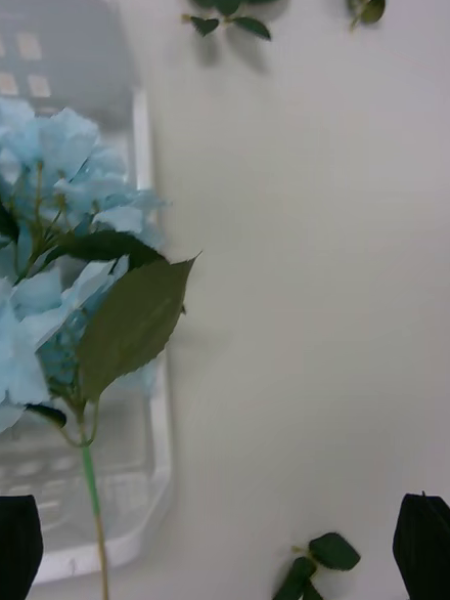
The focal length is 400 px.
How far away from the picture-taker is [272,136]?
41.7 centimetres

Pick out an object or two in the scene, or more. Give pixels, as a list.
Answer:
- blue flowers (38, 309)

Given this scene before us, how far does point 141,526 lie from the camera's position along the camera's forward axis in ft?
0.769

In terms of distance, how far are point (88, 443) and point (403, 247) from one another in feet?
1.214

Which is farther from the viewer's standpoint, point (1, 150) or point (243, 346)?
point (243, 346)

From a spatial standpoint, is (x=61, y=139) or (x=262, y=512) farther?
(x=262, y=512)

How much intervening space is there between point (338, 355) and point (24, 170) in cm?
31.6

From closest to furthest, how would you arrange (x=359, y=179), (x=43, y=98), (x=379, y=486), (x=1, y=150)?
1. (x=1, y=150)
2. (x=43, y=98)
3. (x=379, y=486)
4. (x=359, y=179)

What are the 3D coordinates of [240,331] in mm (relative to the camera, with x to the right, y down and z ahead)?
(15, 30, 380)

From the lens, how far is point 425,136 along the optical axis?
46.8cm

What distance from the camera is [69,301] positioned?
21.1 centimetres

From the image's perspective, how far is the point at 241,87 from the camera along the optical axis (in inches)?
16.39

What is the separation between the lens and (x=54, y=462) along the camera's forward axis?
1.029 ft

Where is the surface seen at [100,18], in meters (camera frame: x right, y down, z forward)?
(-0.087, -0.198, 0.282)

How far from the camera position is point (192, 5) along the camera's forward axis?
0.414 metres

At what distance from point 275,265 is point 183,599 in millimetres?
310

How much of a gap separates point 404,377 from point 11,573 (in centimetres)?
40.7

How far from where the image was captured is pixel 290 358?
0.389 metres
